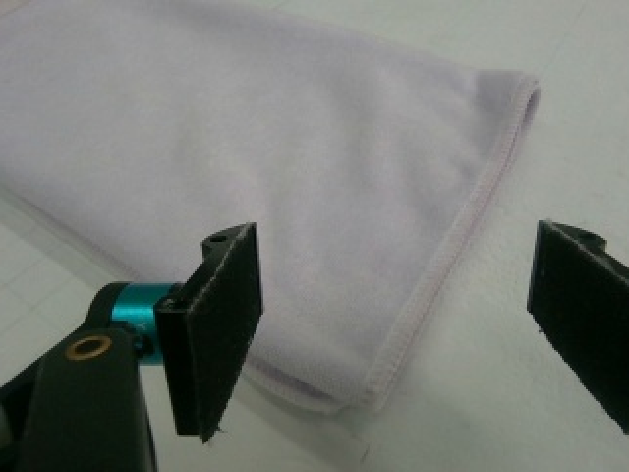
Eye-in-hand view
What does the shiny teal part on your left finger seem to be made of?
It seems to be made of coloured metal.

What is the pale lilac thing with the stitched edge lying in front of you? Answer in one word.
Cloth

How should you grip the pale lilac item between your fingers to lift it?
Pinch a corner or edge gently.

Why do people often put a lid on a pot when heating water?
So it boils faster

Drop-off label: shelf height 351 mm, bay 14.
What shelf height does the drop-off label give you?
The label gives a shelf height of 351 mm.

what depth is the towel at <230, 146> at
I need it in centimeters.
22.7 cm.

